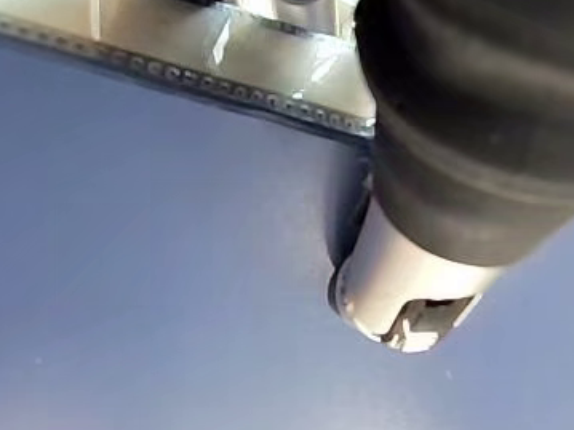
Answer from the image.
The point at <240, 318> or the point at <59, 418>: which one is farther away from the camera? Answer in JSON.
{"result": "point at <59, 418>"}

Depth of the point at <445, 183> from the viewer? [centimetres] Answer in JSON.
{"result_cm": 7.0}

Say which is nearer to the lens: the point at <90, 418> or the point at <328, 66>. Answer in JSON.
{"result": "point at <328, 66>"}

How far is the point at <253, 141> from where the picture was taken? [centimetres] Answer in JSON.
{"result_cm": 9.8}

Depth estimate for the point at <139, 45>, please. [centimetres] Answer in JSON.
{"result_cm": 9.9}

